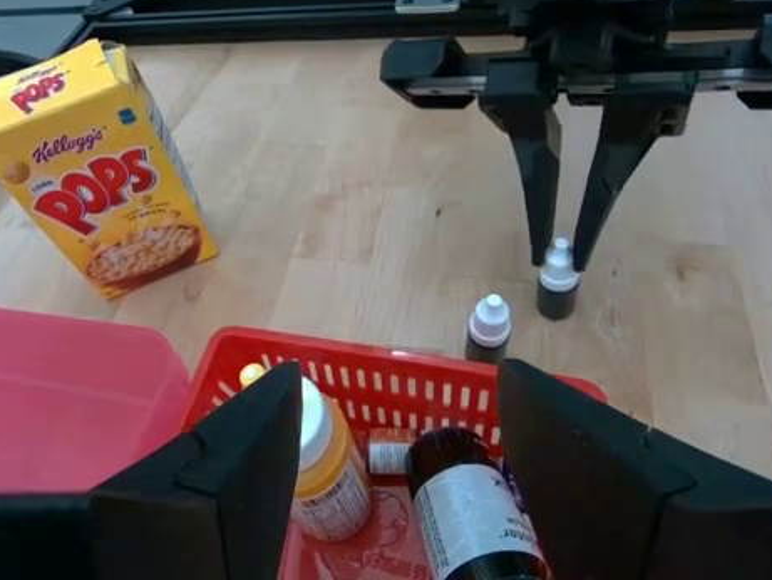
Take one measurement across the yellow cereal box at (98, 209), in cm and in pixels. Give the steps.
Real span ≈ 12.6 cm
Edge pixels: (38, 65), (131, 289)
Span in the image = √((131 - 38)² + (289 - 65)²) = 243 px
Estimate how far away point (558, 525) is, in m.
0.082
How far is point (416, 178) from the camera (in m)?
0.340
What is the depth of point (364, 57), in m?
0.426
